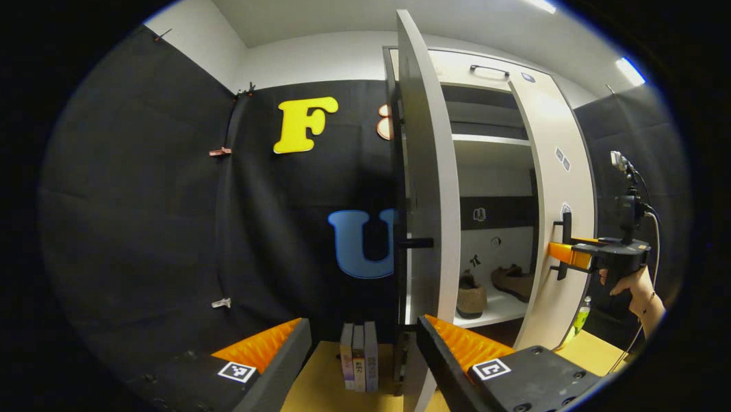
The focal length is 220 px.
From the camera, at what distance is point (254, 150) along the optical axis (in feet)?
2.739

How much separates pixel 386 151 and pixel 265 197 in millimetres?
534

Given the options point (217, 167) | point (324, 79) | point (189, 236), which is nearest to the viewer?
point (189, 236)

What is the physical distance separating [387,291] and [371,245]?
227mm

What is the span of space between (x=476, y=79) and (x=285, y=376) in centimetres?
69.7

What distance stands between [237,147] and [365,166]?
1.899 feet

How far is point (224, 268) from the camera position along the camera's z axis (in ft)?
2.415

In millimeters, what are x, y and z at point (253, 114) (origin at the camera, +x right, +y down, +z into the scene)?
(-522, -498, 855)

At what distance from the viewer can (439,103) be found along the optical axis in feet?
0.536

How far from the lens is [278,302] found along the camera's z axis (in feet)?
2.588

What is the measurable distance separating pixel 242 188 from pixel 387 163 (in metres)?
0.611

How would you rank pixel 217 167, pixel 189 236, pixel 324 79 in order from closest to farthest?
pixel 189 236 < pixel 217 167 < pixel 324 79

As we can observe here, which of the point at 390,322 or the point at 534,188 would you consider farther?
the point at 390,322

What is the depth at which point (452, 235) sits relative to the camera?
15.5 centimetres

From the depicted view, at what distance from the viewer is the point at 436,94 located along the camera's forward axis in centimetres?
16.4

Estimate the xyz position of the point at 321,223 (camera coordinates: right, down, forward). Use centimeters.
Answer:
(-17.3, 7.5, 84.3)

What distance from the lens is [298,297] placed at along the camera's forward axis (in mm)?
805

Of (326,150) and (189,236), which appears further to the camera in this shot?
(326,150)

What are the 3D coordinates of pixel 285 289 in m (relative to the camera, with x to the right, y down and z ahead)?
(-0.330, 0.389, 0.801)

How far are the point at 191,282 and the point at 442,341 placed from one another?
83.6 cm

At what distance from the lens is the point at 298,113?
875mm

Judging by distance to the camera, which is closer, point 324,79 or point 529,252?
point 529,252

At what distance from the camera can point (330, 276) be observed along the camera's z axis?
826 mm
